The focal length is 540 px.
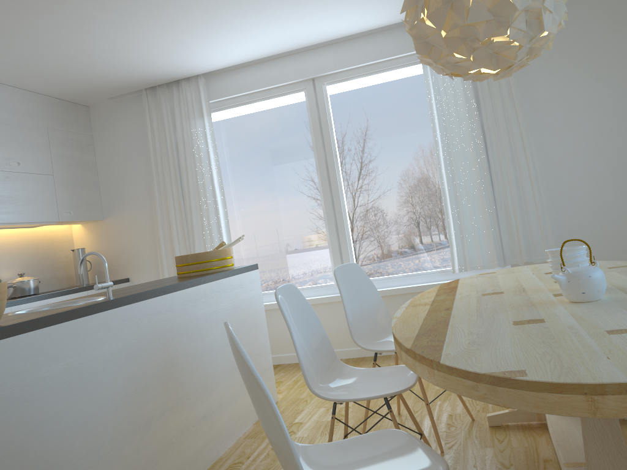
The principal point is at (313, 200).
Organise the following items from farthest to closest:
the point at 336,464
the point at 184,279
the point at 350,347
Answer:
the point at 350,347 > the point at 184,279 > the point at 336,464

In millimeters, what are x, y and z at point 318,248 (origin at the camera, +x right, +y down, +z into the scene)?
(46, 422, 4825)

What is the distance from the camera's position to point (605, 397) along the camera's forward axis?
103cm

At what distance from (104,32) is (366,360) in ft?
10.5

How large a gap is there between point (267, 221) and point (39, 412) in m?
3.22

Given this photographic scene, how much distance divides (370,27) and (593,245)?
2.45 meters

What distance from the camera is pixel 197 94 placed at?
16.6 ft

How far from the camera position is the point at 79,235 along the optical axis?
17.9 ft

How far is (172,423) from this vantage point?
2.53 meters

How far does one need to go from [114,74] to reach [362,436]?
3.96 metres

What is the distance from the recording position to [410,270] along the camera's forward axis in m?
4.59

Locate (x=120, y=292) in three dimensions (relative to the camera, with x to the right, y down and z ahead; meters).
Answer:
(-0.96, 0.46, 2.71)

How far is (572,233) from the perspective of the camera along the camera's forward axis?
13.6 feet

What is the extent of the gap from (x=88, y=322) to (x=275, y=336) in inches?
113

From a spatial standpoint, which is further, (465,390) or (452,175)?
(452,175)

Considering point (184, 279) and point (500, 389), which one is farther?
point (184, 279)

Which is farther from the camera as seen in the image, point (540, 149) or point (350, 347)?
point (350, 347)

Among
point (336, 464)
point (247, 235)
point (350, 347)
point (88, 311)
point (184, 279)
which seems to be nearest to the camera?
point (336, 464)

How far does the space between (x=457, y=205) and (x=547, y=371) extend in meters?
3.28

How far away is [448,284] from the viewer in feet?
9.24

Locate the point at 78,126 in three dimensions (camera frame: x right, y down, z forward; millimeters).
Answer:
(-2273, -721, 5245)

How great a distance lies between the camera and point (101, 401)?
2.11 m

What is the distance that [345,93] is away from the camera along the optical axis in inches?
188
